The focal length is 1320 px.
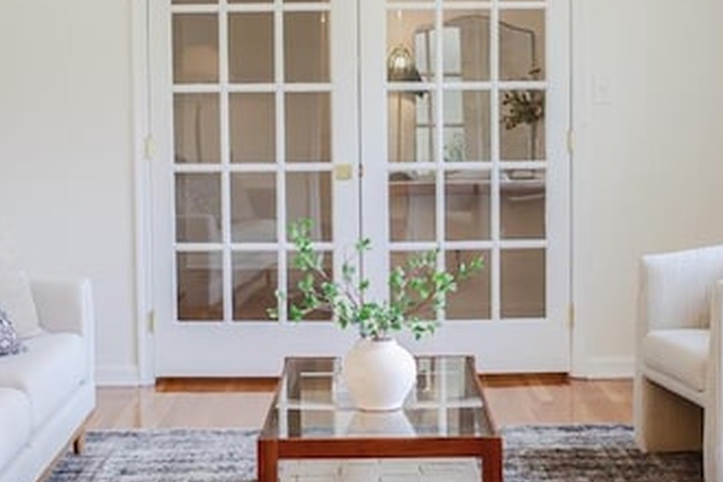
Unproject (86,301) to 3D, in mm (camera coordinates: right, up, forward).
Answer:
(-975, -213, 4701)

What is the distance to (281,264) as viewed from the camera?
19.1 feet

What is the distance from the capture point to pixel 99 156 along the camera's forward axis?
5774mm

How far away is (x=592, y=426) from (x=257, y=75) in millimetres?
2092

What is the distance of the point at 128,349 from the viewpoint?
19.2ft

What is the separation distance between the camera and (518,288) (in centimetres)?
585

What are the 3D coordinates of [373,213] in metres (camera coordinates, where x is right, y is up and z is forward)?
(0.05, 0.12, 5.81)

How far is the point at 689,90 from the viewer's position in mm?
5766

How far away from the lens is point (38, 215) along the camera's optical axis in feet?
19.0

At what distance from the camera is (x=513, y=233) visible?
5819 mm

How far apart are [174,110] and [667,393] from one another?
2.48 metres

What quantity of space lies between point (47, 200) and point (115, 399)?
0.93 metres

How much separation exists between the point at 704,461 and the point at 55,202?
9.94ft

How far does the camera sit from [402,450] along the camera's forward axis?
3.30 metres

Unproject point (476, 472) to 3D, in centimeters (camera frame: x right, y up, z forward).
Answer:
(38, -75, 434)

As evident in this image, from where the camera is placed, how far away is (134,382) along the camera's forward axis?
5849 mm

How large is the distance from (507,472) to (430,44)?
6.98 ft

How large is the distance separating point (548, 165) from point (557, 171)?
0.05 meters
